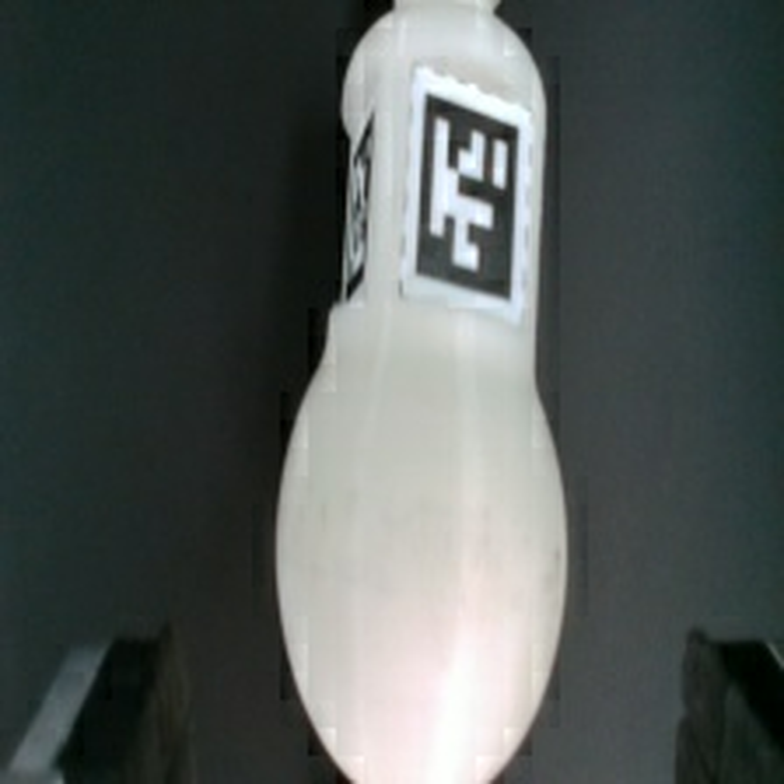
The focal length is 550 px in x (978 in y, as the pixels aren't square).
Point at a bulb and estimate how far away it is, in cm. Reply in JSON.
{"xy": [421, 526], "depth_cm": 9.4}
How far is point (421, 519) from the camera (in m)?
0.094
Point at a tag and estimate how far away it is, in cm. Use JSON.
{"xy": [467, 194], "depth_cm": 10.6}
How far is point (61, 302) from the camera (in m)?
0.145
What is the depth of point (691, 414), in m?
0.153
